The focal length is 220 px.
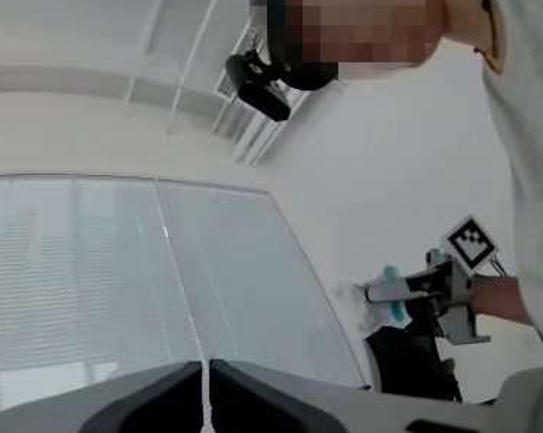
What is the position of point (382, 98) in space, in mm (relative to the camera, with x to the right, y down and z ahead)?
(962, -1002, 1861)

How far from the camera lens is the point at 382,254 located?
162.0 centimetres

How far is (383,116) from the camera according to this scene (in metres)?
1.833

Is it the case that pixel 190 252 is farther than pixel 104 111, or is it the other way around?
pixel 104 111

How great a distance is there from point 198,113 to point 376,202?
6.581ft

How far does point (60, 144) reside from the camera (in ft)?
3.541

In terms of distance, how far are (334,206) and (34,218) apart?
2.078 meters

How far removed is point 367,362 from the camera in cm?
153.0

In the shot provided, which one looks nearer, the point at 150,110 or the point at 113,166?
the point at 113,166

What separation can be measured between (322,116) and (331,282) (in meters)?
1.583

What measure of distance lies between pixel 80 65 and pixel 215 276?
6.693ft

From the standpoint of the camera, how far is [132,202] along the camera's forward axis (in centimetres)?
118.2

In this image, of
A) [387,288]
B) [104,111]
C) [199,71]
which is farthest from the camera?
[199,71]

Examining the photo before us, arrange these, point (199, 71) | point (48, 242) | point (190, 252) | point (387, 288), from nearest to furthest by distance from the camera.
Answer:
point (387, 288)
point (48, 242)
point (190, 252)
point (199, 71)

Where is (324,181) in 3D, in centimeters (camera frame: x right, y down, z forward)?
(47.1, -31.2, 208.0)

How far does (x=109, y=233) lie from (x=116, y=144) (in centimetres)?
83.1

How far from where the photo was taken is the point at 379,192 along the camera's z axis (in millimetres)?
1749

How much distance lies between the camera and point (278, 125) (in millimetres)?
2140

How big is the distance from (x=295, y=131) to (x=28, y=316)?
2.670 m

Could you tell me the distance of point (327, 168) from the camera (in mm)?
2102

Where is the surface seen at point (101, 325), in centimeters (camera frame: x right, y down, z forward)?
(-68.8, 44.2, 67.1)

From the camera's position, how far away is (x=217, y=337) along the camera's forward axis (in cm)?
97.9
